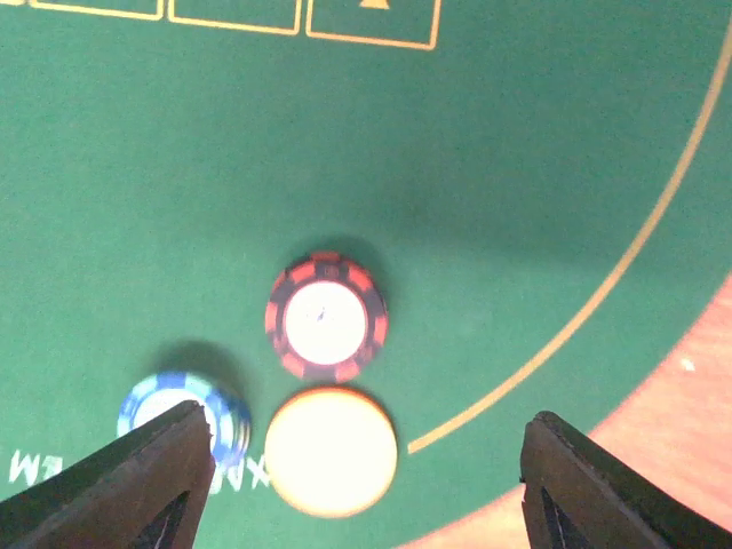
Between the spot at pixel (158, 454) and the spot at pixel (450, 40), which is at greater depth?
1) the spot at pixel (450, 40)
2) the spot at pixel (158, 454)
=> 1
Determine whether the spot at pixel (577, 421) is positioned at a distance of less than 20 cm from the camera.
1) No
2) Yes
=> 2
In this picture, how far from the camera is the spot at pixel (685, 344)?
1) 16.4 cm
2) 9.4 cm
3) 28.5 cm
4) 49.7 cm
=> 1
Q: distance between the spot at pixel (158, 454) and the spot at pixel (685, 344)?
1) 17.8 cm
2) 37.6 cm
=> 1
I'd like the distance from the camera to the spot at pixel (341, 400).
1) 16.1 cm
2) 9.4 cm
=> 1
How far away from the viewer does the spot at pixel (174, 63) sit?
1) 14.8 cm
2) 27.8 cm
3) 52.4 cm
=> 1
what depth is the spot at pixel (670, 368) at
1) 16.5 cm
2) 4.9 cm
3) 30.2 cm
4) 9.0 cm
=> 1
